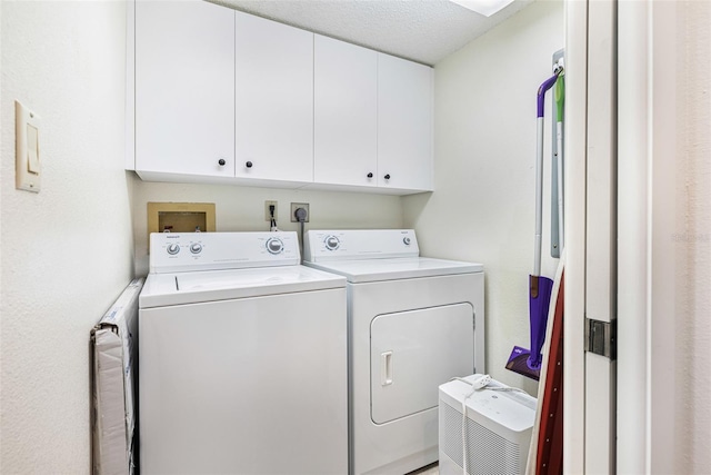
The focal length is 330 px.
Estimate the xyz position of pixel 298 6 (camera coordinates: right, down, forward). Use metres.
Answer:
(-0.28, -1.14, 1.65)

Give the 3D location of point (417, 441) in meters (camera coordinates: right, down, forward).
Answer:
(0.30, 0.98, 1.61)

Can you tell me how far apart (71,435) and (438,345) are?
1382mm

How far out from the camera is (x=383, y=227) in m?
2.49

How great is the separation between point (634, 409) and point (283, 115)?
176cm

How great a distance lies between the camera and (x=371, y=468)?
4.93ft

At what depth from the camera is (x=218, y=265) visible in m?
1.74

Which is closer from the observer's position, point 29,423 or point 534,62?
point 29,423

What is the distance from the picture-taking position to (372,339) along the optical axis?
4.87 ft

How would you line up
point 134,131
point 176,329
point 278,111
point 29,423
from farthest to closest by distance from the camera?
point 278,111, point 134,131, point 176,329, point 29,423

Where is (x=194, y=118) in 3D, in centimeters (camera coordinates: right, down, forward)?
(-76, -56, 158)

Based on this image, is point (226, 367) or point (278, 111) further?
point (278, 111)

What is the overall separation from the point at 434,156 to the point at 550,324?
58.5 inches

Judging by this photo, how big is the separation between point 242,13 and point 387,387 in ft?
6.33

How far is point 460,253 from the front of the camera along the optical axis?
6.76 ft

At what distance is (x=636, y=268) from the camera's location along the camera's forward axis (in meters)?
0.59

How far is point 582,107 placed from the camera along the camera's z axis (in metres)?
0.66

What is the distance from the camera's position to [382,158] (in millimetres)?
2074

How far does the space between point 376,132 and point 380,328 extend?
1184 mm

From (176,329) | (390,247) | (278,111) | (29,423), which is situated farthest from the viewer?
(390,247)

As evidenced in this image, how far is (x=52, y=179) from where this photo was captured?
0.64 metres

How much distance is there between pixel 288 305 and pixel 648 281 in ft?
3.53

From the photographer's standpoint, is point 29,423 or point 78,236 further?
point 78,236
